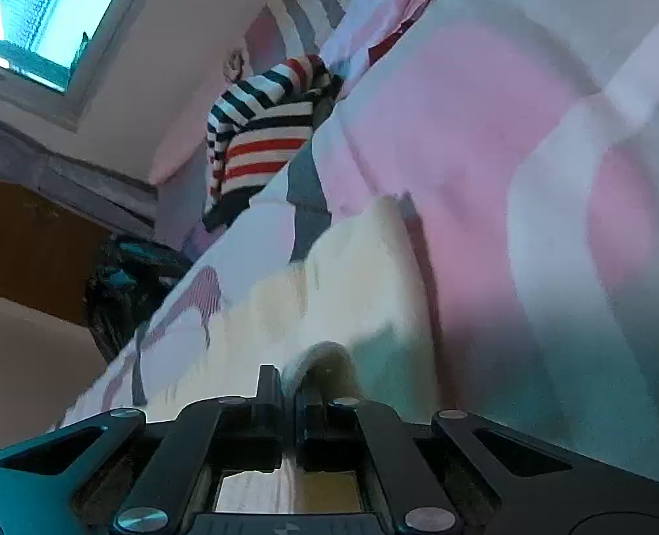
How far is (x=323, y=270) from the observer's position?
214 millimetres

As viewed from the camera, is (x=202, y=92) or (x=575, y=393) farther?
(x=202, y=92)

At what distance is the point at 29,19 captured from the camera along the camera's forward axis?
1.507 meters

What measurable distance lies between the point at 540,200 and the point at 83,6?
1.988 meters

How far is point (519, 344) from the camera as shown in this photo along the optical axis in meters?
0.136

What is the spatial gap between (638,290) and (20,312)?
9.802 feet

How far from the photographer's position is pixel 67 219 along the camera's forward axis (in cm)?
203.1

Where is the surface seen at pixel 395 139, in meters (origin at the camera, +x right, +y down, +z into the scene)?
(0.031, -0.058, 0.218)

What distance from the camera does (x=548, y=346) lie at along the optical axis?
12.8 centimetres

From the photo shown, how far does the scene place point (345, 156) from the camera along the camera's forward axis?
24.9 cm

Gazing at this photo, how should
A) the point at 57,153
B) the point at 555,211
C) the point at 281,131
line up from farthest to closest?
1. the point at 57,153
2. the point at 281,131
3. the point at 555,211

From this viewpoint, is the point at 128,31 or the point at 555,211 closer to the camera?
the point at 555,211

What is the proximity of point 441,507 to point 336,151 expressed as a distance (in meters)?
0.221

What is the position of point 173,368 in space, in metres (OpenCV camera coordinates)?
(-0.110, 0.072, 0.329)

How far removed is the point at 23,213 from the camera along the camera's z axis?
1.968 metres

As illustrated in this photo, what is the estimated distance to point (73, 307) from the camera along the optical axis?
2476 millimetres

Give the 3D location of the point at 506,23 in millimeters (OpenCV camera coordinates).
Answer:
(80, -106, 186)

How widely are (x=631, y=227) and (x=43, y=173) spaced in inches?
82.27

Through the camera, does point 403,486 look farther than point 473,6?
No

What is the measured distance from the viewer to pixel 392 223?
18.9 centimetres

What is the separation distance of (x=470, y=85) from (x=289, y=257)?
0.409 feet

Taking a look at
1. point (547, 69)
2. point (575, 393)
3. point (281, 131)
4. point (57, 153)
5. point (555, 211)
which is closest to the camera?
point (575, 393)

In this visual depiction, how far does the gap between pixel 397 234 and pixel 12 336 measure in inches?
111.81
